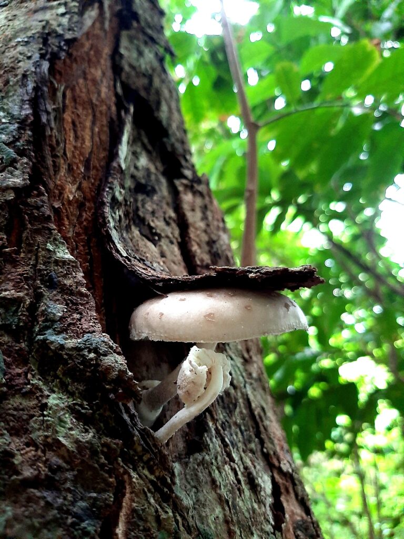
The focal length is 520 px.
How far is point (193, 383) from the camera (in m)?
0.25
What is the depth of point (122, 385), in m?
0.22
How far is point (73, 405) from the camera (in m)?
0.22
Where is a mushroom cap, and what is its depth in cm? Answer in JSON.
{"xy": [215, 316], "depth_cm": 24.2}
